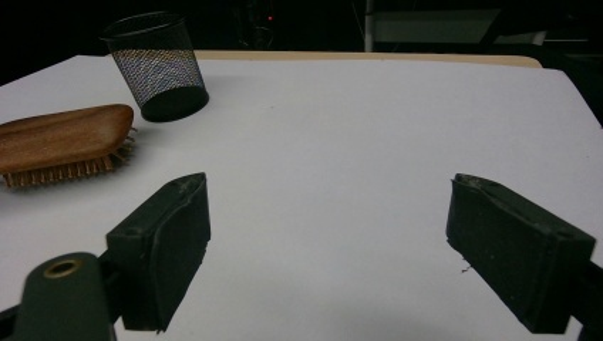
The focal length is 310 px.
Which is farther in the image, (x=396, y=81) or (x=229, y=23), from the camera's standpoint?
(x=229, y=23)

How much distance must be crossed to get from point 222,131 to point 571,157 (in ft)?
0.99

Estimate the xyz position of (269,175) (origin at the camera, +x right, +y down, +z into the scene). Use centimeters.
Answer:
(-2.6, 0.4, 25.7)

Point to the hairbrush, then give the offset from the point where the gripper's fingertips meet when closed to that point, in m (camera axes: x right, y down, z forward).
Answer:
(64, 142), offset (-0.200, -0.031, 0.136)

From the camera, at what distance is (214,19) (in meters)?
1.59

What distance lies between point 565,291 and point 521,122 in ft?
0.85

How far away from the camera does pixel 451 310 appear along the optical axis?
15.7cm

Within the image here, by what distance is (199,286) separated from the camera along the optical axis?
0.18 meters

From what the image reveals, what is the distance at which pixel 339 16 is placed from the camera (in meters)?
1.72

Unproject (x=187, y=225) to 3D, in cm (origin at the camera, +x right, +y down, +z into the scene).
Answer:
(-2.8, 1.3, 7.7)

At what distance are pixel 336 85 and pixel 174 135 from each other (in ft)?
0.63

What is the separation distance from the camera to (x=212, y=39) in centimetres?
165.0

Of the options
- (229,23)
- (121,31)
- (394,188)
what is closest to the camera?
(394,188)

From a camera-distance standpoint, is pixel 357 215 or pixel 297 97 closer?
pixel 357 215

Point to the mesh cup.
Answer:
[155, 67]

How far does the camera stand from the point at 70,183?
10.98 inches

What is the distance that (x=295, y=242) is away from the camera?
20.2 centimetres

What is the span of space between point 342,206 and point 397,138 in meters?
0.10

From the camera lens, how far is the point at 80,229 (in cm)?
23.4
